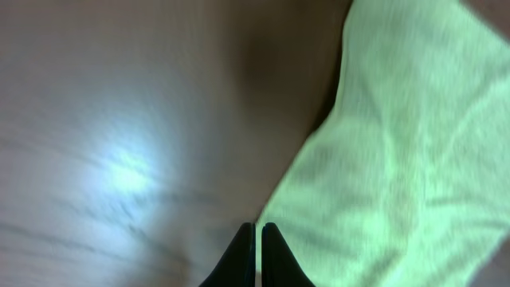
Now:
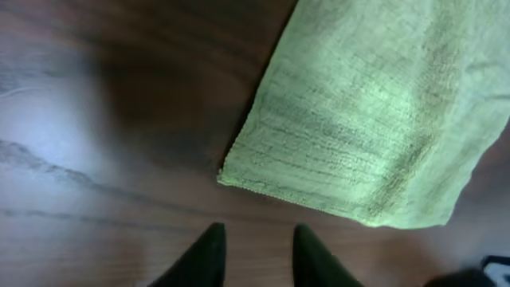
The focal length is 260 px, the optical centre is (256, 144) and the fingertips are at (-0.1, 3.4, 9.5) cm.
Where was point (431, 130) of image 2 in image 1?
[399, 247]
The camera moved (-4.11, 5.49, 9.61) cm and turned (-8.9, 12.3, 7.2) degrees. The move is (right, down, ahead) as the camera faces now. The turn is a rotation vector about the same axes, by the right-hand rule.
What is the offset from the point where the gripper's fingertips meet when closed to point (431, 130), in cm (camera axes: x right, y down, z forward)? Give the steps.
Match in image 1: (399, 247)
Lens distortion: small
Corrected for the turn = (399, 247) rotated by (8.9, -12.3, -7.2) degrees = (337, 183)
Parallax in x = 337 - 431 = -94 px
Pixels from centre = 337 - 256 = 81 px
Depth = (focal length · move right - pixels from centre · move ahead) / parallax = (260 · (-4.11) - 81 · 9.61) / (-94) = (-1068.6 - 778.41) / (-94) = -1847.01 / (-94) = 19.6 cm
Right of the camera = (x - centre x) · depth / focal length = (431 - 256) · 19.6 / 260 = 13.2 cm
Down from the camera = (y - centre y) · depth / focal length = (130 - 144) · 19.6 / 260 = -1.1 cm
Offset = (right, down, depth) - fingertips = (13.2, -1.1, 19.6) - (-0.1, 3.4, 9.5) = (13.3, -4.5, 10.1) cm
Between the fingers? no
